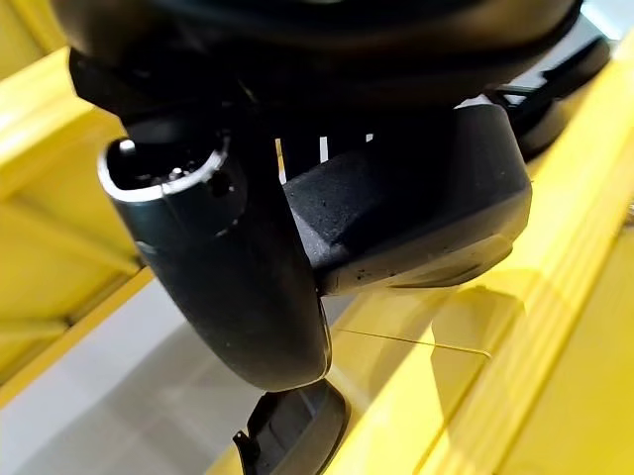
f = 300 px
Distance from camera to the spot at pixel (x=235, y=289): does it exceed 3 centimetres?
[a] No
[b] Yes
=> b
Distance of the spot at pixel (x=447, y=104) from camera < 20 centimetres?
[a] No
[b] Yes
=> b
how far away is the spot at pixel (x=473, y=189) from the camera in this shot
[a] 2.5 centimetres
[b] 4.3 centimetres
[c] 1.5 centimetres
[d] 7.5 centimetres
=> d
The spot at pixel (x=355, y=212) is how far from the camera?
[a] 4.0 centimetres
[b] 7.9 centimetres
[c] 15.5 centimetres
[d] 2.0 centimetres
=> b
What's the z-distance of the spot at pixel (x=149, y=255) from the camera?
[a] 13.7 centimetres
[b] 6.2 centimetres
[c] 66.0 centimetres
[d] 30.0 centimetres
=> b
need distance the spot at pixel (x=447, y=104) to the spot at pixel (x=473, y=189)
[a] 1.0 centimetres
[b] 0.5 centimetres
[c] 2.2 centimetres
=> c
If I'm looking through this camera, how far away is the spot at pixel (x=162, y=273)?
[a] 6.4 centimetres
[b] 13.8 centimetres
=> a
